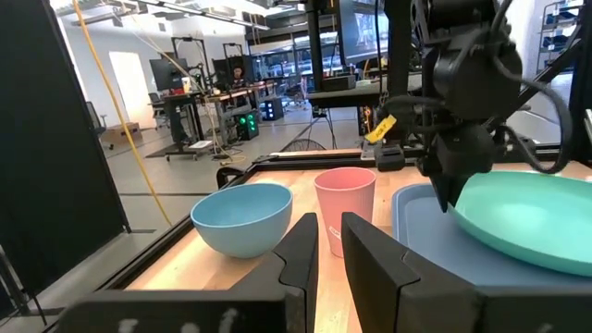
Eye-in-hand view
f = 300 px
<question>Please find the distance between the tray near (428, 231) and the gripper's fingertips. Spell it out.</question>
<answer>Three hundred ninety-four millimetres</answer>
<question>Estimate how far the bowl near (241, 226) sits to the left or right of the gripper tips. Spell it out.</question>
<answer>Left by eighty-six millimetres</answer>
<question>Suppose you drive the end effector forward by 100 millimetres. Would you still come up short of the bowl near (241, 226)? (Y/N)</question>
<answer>Y</answer>
